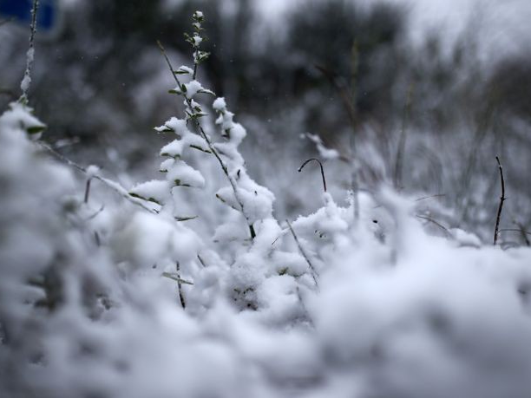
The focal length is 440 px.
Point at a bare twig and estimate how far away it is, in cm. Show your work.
Position in the image: (210, 142)
Endpoints: (158, 40), (255, 236)
Apparent size = √((255 − 158)² + (236 − 40)²) = 219 px
Actual size ≈ 20.9 cm
Distance from the camera = focal length × actual size / apparent size = 440 × 20.9 / 219 = 42.0 cm
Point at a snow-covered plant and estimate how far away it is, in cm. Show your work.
Position in the image: (239, 196)
Endpoints: (159, 45), (278, 321)
Apparent size = √((278 − 159)² + (321 − 45)²) = 301 px
Actual size ≈ 29.2 cm
Distance from the camera = focal length × actual size / apparent size = 440 × 29.2 / 301 = 42.7 cm
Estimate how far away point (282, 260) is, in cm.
41.7
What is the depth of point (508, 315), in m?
0.241
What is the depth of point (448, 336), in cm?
24.3
